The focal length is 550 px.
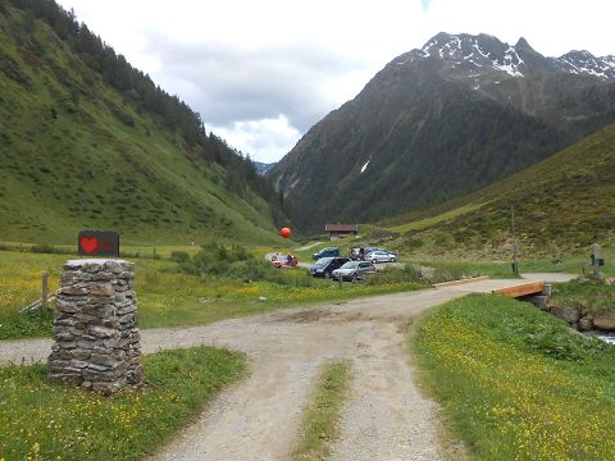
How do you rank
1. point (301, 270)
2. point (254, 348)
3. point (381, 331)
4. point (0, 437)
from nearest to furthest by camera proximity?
point (0, 437) → point (254, 348) → point (381, 331) → point (301, 270)

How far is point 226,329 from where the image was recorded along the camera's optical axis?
2389 centimetres

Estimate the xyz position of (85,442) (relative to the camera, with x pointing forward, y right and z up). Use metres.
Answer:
(9.33, -3.66, -3.50)

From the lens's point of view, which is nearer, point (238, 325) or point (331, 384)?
point (331, 384)

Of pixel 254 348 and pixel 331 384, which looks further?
pixel 254 348

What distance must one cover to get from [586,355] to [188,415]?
1587cm

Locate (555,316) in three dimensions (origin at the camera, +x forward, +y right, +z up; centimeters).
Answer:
(3317, 1516, -530)

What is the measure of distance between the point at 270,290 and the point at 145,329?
42.7 feet

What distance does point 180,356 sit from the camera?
16452mm

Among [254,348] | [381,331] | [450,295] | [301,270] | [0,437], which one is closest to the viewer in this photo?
[0,437]

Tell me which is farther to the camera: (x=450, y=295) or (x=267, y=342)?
(x=450, y=295)

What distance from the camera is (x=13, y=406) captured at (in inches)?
396

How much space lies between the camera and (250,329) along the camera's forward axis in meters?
24.1

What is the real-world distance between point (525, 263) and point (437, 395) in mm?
49294

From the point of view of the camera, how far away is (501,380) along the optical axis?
47.4 ft

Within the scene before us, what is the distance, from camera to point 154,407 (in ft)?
38.6

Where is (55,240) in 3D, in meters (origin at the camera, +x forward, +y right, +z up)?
(79.06, -35.05, -1.35)

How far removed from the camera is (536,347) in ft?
70.2

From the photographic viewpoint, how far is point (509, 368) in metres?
16.9

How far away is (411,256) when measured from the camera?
77.9 meters

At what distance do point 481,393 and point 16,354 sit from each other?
1361cm

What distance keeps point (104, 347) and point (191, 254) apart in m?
55.6

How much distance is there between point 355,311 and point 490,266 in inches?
1225
